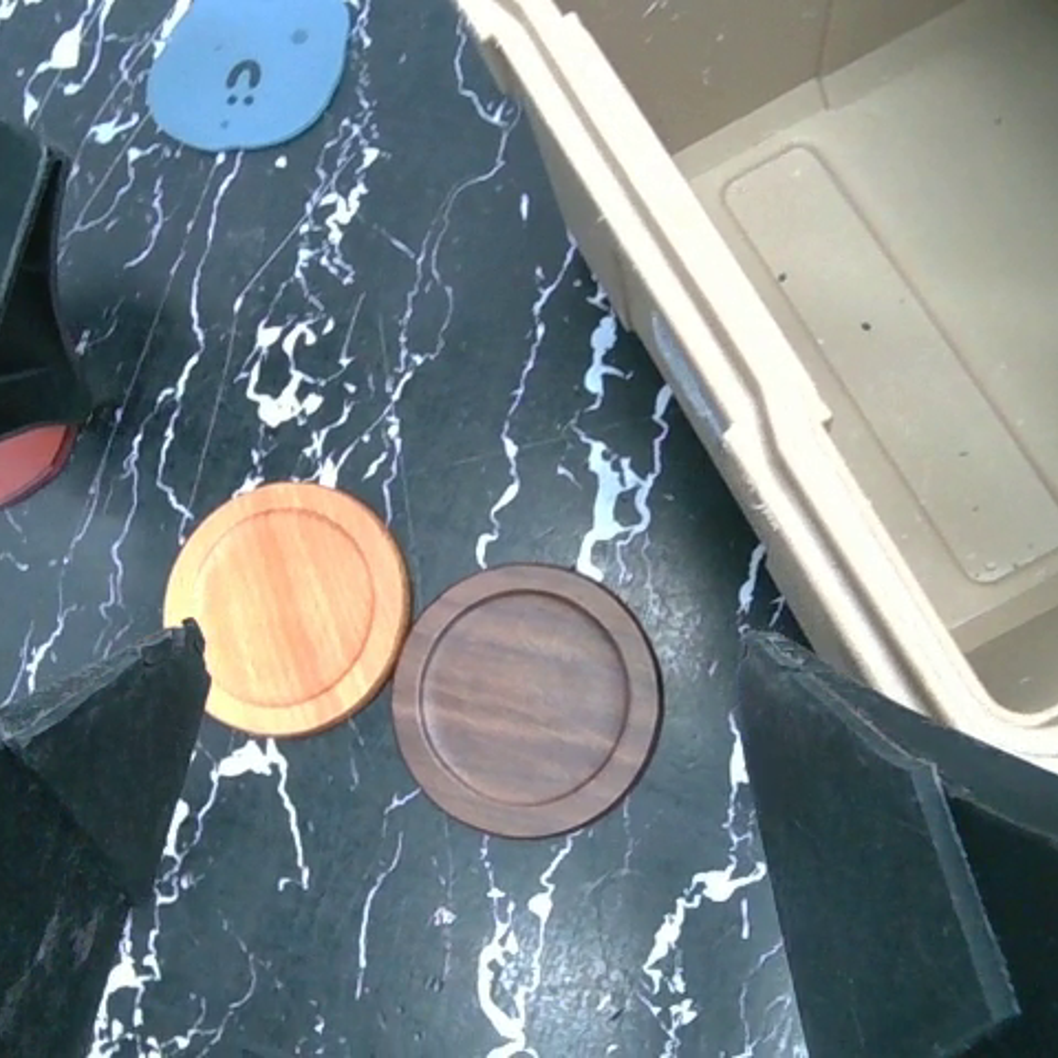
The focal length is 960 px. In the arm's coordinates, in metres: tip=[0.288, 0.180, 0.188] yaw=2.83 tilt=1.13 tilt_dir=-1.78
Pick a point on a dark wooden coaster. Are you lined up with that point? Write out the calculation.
Dark wooden coaster: pixel (527, 677)
Where the gripper would land if it went straight down: (590, 715)
Gap right in the image ≈ -0.020 m
Gap up in the image ≈ 0.013 m
Image right, in the arm's axes = (cos(yaw), sin(yaw)) = (cos(2.83), sin(2.83)) = (-0.952, 0.307)
Image up, in the arm's axes = (-sin(yaw), cos(yaw)) = (-0.307, -0.952)
Move = gap right × image right + gap up × image up = -0.020 × (-0.952, 0.307) + 0.013 × (-0.307, -0.952) = (0.015, -0.019) m
Target = tip + move = (0.288, 0.180) + (0.015, -0.019) = (0.303, 0.161) m
Length of the move = √(0.015² + (-0.019)²) = 0.024 m
Lined up (within 0.02 m)? 0.024 ≥ 0.02, so no
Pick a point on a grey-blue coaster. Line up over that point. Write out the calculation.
Grey-blue coaster: pixel (247, 67)
Where the gripper would land if it went straight down: (590, 715)
Gap right in the image ≈ -0.133 m
Gap up in the image ≈ 0.265 m
Image right, in the arm's axes = (cos(yaw), sin(yaw)) = (cos(2.83), sin(2.83)) = (-0.952, 0.307)
Image up, in the arm's axes = (-sin(yaw), cos(yaw)) = (-0.307, -0.952)
Move = gap right × image right + gap up × image up = -0.133 × (-0.952, 0.307) + 0.265 × (-0.307, -0.952) = (0.045, -0.293) m
Target = tip + move = (0.288, 0.180) + (0.045, -0.293) = (0.333, -0.113) m
Length of the move = √(0.045² + (-0.293)²) = 0.296 m
Lined up before moving (within 0.02 m)? 0.296 ≥ 0.02, so no
